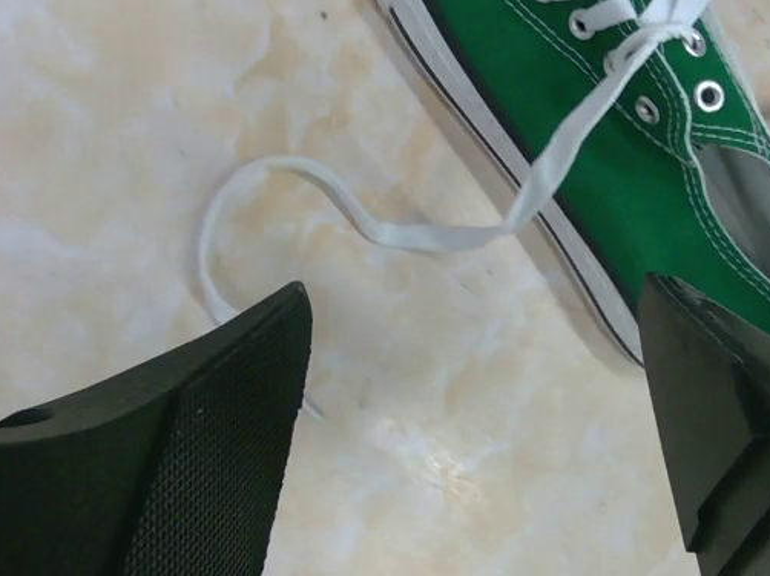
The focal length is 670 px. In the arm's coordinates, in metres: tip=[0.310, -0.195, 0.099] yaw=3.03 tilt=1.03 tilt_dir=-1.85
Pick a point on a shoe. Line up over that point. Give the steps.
Shoe: at (542, 2)
Where the gripper would land: (416, 296)
Offset right in the picture ~ 0.031 m
Offset up in the picture ~ 0.092 m
Picture right, in the arm's axes = (cos(yaw), sin(yaw)) = (cos(3.03), sin(3.03)) = (-0.994, 0.111)
Picture up, in the arm's axes = (-sin(yaw), cos(yaw)) = (-0.111, -0.994)
Move = offset right * picture right + offset up * picture up = 0.031 * (-0.994, 0.111) + 0.092 * (-0.111, -0.994) = (-0.041, -0.088) m
New position = tip + move = (0.310, -0.195) + (-0.041, -0.088) = (0.269, -0.283) m
Distance to move = sqrt((-0.041)**2 + (-0.088)**2) = 0.097 m
Lined up before the move (within 0.02 m)? 0.097 >= 0.02, so no
